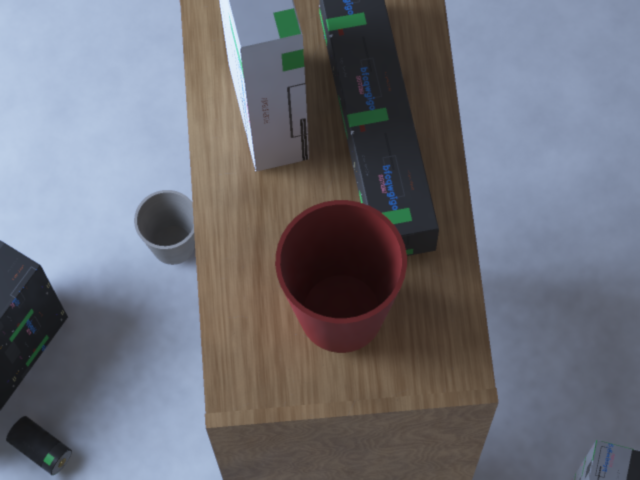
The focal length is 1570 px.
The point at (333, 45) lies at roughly one hundred four centimetres from the camera.
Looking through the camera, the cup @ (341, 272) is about one hundred two centimetres away.
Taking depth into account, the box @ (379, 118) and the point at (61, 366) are seventy-five centimetres apart.
